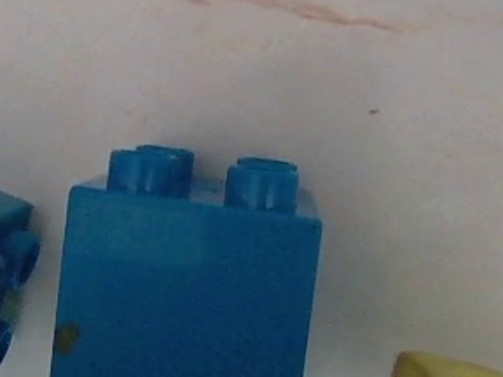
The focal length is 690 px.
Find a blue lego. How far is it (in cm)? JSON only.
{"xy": [189, 273], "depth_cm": 8.4}
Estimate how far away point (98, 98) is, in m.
0.118
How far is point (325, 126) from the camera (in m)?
0.111
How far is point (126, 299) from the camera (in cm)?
8.6
